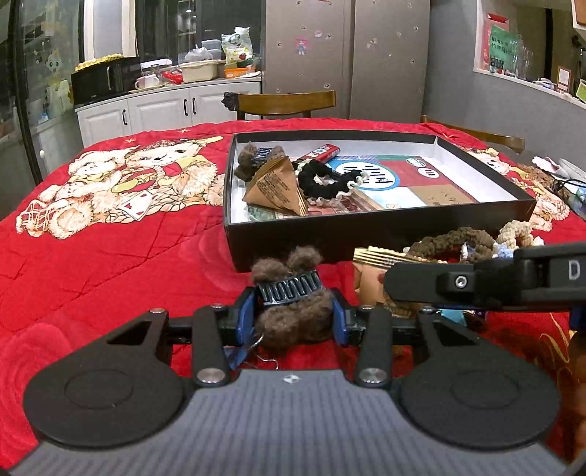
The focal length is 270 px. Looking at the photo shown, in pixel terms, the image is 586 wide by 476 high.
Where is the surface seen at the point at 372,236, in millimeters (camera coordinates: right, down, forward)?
(57, 4, 191)

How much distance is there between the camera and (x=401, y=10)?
3.423 feet

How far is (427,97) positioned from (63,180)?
1.760 m

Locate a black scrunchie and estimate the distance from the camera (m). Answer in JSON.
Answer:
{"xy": [326, 181], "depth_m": 0.270}

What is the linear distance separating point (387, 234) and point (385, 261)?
2.39 inches

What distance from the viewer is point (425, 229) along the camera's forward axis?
7.78 inches

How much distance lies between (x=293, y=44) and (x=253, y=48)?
677mm

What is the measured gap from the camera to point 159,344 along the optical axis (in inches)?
2.91

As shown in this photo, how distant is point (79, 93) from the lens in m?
1.306

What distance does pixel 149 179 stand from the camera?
318 mm

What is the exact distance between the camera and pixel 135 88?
4.955 feet

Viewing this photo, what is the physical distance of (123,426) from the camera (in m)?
0.036

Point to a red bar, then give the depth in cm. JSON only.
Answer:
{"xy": [322, 152], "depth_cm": 33.8}

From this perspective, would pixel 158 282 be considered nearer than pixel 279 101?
Yes

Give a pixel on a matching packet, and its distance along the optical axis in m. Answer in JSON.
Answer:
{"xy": [277, 190], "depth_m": 0.233}

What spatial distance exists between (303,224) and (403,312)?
83mm

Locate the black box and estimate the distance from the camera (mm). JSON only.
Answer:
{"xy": [366, 238], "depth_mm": 192}

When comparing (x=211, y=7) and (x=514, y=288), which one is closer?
(x=514, y=288)

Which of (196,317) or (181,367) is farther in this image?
(181,367)

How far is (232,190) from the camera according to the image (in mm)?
263

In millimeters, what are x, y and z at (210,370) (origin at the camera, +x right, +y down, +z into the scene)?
(-21, 36, 62)
